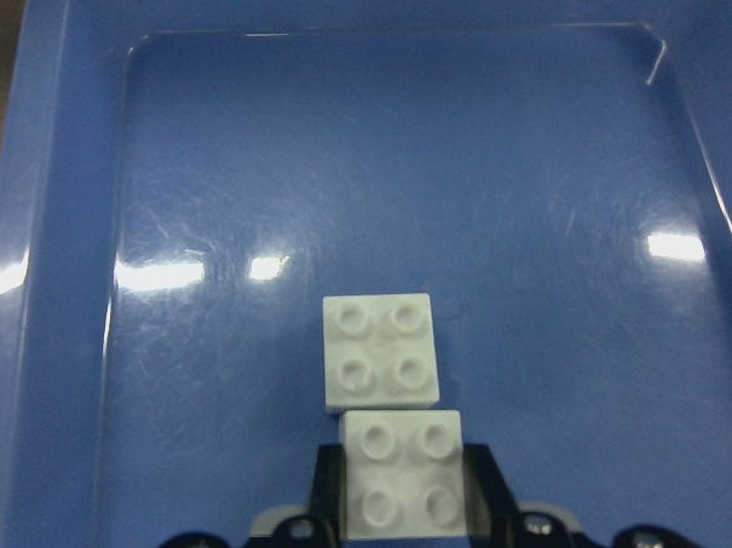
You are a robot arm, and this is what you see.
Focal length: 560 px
Range to the loose block at (381, 365) (mm)? A rough figure will do.
158mm.
Which is at a greater distance from the camera, the held block at (404, 473) or pixel (284, 126)?
Pixel (284, 126).
In the actual world, the held block at (404, 473) is how far from the loose block at (381, 365) (mm)? A rough figure will do.
29mm.
